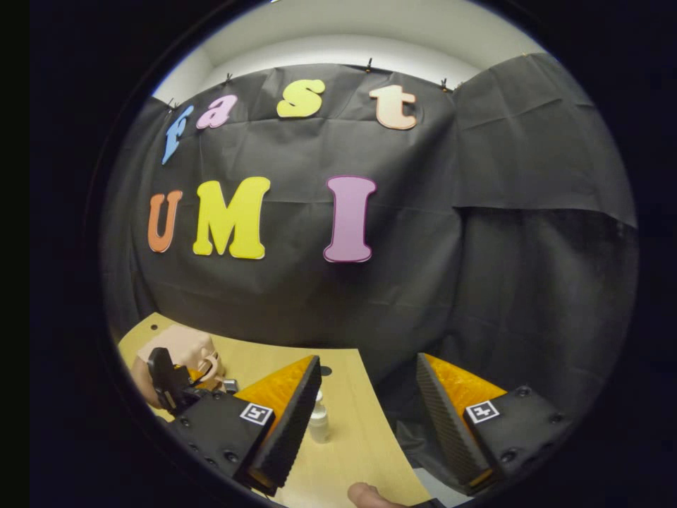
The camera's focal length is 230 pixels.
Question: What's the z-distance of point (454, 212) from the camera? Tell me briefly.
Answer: Depth: 81.0 centimetres.

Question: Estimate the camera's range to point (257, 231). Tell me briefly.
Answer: That's 75.3 centimetres.

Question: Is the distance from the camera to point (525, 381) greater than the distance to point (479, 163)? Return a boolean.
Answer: false

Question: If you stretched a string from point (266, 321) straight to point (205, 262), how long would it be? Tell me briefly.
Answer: My estimate is 35.6 centimetres.

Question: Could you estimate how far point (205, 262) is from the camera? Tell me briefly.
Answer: Approximately 76.5 centimetres.

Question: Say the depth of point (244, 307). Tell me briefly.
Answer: Around 78.1 centimetres.

